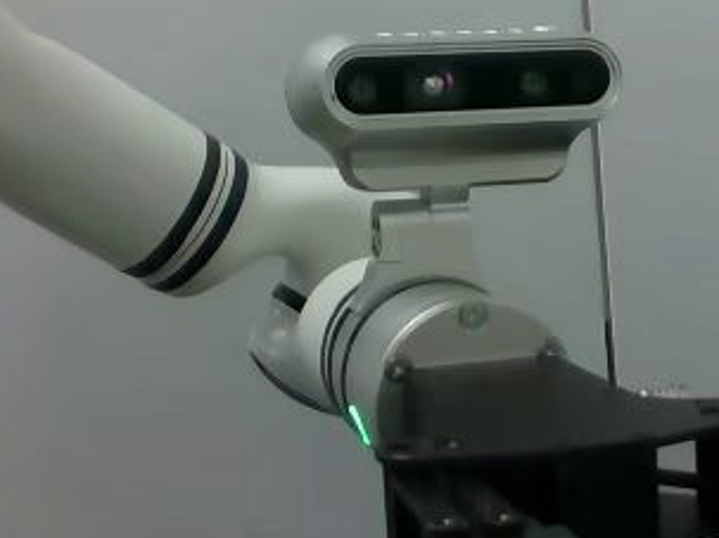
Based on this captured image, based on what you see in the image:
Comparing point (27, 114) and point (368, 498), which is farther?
point (368, 498)

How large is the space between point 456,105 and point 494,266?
0.39 m

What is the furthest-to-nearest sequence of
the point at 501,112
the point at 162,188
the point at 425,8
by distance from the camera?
the point at 425,8
the point at 162,188
the point at 501,112

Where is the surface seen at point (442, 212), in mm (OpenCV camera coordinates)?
(24, -17, 417)

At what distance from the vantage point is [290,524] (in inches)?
30.66

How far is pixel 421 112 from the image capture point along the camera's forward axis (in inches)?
14.81

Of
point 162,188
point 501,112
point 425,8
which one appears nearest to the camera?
point 501,112

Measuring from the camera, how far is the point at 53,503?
0.78 meters

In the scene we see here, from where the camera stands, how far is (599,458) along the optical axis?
0.29 metres

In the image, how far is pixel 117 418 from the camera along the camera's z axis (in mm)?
777

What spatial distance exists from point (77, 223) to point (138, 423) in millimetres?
337

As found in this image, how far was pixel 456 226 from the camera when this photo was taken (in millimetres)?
416

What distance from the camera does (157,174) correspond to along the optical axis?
455mm

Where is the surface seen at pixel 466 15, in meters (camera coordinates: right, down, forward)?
(0.056, -0.133, 0.747)

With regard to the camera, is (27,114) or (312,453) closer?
(27,114)

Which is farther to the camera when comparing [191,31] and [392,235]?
[191,31]

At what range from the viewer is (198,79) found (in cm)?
75.7

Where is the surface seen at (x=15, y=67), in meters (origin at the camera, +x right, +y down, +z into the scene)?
(-0.099, -0.059, 0.428)

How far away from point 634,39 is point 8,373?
0.37 metres

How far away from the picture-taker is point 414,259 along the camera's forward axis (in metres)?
0.41

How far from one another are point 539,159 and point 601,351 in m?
0.37

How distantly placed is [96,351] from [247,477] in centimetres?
10.4

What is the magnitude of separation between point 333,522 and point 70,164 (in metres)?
0.38
